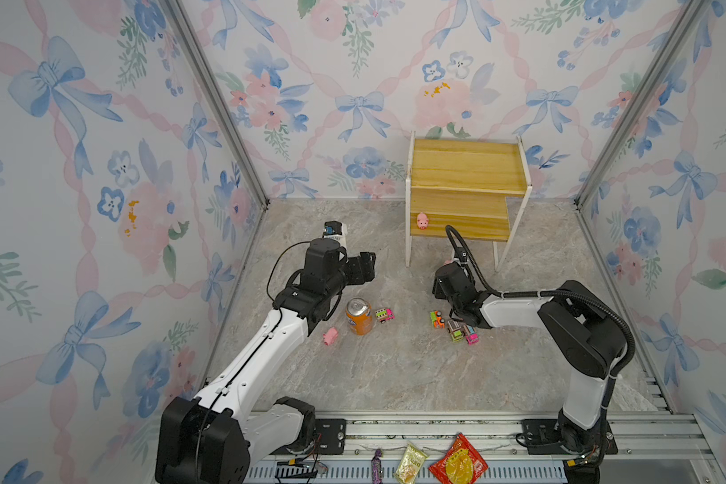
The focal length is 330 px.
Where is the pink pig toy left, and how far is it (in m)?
(332, 334), 0.891 m
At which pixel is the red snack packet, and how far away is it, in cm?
(461, 457), 71.8 cm
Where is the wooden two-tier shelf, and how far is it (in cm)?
(460, 189), 79.8 cm
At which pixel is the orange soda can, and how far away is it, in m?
(358, 314), 0.834 m
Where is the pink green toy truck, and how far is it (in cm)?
(385, 314), 91.8 cm
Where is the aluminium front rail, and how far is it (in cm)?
(515, 450), 74.1 cm
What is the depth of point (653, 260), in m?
0.92
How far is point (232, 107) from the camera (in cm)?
97.9
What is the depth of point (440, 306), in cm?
97.1
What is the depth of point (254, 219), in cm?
123.3
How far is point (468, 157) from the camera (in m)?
0.88
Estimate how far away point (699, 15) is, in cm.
76.7
